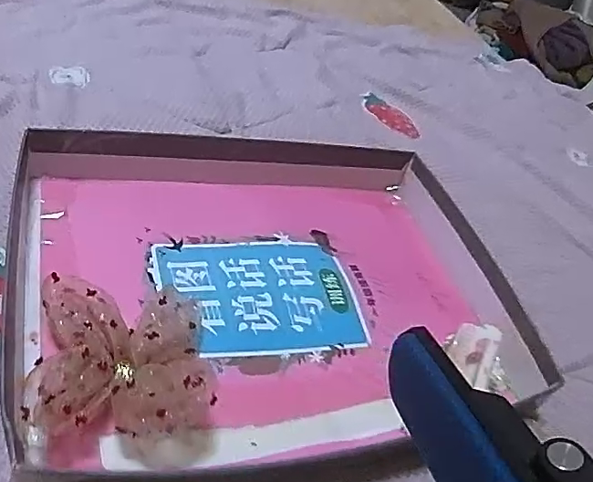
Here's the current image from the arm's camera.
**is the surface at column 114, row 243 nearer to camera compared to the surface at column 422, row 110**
Yes.

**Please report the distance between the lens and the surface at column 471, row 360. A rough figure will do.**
Around 0.32 m.

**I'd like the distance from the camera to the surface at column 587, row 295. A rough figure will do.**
Around 0.45 m.

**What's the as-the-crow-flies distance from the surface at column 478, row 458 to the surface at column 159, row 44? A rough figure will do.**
Around 0.50 m.

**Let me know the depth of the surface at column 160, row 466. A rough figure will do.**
Around 0.24 m.

